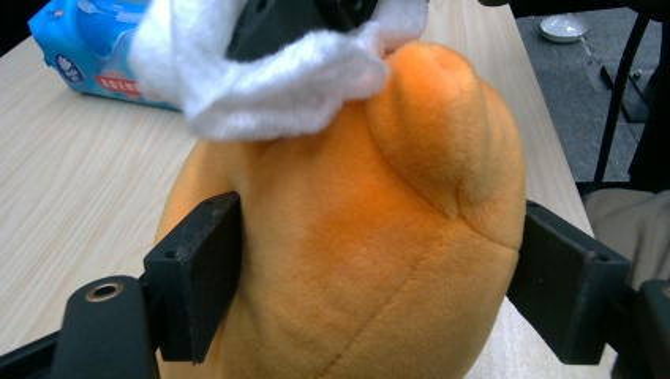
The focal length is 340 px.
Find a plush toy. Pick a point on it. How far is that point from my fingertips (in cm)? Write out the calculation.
Where the fingertips would meet: at (364, 212), depth ≈ 11.4 cm
Plush toy: at (356, 130), depth ≈ 7.7 cm
Forward = object depth − fingertip depth = 7.7 − 11.4 = -3.7 cm
Right of the fingertips ≈ -0.5 cm
Down from the fingertips ≈ -2.1 cm
Distance = √(forward² + right² + down²) = √((-3.7)² + (-0.5)² + (-2.1)²) = 4.3 cm
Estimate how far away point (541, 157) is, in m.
0.205
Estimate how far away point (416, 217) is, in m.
0.067
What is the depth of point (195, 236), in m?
0.069
